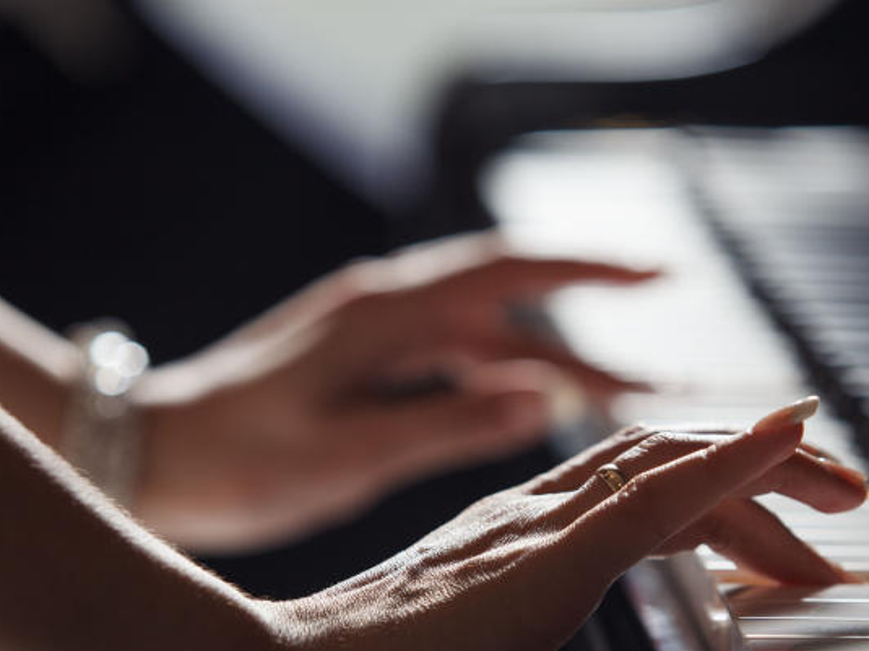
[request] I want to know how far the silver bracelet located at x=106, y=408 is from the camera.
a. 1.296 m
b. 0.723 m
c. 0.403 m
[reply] b
